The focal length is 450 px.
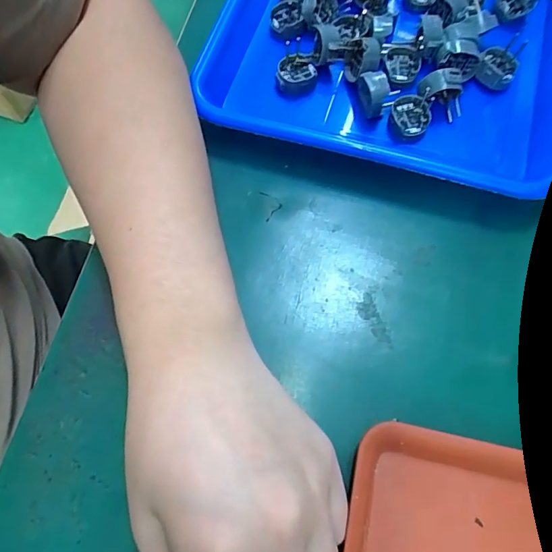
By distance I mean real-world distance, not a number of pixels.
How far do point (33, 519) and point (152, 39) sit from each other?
0.906 feet

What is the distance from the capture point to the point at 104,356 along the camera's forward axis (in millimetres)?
256

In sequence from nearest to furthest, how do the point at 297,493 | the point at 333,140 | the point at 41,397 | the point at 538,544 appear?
the point at 297,493 → the point at 538,544 → the point at 41,397 → the point at 333,140

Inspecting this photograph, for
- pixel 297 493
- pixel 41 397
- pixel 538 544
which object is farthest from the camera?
pixel 41 397

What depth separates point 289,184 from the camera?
0.30 meters

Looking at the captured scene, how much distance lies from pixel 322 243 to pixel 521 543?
18.6cm

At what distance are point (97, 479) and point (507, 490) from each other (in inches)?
8.23

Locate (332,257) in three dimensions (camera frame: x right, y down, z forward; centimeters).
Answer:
(3.5, -1.2, 28.0)

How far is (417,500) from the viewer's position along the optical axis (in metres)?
0.23

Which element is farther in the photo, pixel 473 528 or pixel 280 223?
pixel 280 223

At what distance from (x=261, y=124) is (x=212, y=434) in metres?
0.19

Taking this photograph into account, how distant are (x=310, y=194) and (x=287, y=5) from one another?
0.16m

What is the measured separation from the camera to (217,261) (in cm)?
22.8

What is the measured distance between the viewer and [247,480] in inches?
6.57

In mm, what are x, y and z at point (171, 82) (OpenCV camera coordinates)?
(-62, -115, 267)

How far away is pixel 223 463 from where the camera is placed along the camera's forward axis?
16.9 cm

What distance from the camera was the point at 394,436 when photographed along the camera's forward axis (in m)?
0.23

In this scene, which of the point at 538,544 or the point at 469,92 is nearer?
the point at 538,544

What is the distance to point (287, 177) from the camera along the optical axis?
0.990 feet

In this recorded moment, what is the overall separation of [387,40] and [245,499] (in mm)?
314

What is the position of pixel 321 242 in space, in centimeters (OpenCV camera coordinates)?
(2.9, -2.1, 28.3)

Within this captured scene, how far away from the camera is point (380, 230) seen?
0.949ft

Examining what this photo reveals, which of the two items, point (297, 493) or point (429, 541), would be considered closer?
point (297, 493)
